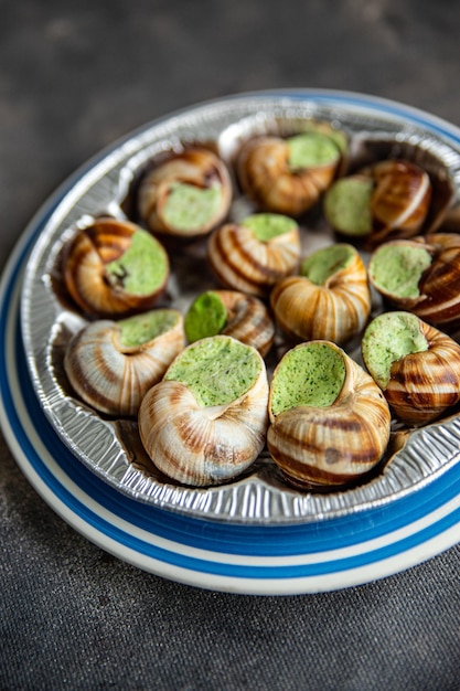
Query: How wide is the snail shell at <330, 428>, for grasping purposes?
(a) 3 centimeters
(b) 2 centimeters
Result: (a)
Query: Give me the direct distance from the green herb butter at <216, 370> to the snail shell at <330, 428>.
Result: 4 centimeters
